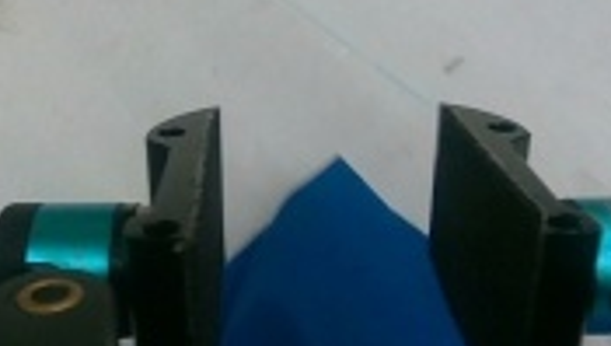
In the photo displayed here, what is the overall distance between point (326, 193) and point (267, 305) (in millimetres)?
27

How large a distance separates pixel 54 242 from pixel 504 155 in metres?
0.06

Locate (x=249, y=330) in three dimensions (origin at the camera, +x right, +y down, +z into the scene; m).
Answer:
(-0.011, 0.031, 0.148)

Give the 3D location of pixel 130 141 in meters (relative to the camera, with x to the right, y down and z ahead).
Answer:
(-0.039, -0.007, 0.169)

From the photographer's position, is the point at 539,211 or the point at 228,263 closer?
the point at 539,211

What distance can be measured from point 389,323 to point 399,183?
0.03 m

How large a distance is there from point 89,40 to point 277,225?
0.224 ft

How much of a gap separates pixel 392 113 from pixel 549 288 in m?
0.09

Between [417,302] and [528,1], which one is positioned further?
[528,1]

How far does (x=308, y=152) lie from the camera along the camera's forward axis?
0.17 meters

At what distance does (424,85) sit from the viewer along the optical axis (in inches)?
6.85

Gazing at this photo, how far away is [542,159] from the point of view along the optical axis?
0.540 feet

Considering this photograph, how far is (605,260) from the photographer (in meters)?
0.08

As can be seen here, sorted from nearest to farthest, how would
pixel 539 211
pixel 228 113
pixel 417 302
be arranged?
pixel 539 211
pixel 417 302
pixel 228 113

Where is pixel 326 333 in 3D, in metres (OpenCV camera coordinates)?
(0.004, 0.031, 0.148)

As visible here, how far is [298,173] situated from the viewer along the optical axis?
0.540 feet

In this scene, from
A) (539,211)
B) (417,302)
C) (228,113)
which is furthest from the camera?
(228,113)

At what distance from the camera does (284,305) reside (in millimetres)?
150

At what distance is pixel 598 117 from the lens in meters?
0.17

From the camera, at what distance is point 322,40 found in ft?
0.59

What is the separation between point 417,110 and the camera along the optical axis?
0.562 feet

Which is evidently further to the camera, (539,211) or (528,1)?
(528,1)
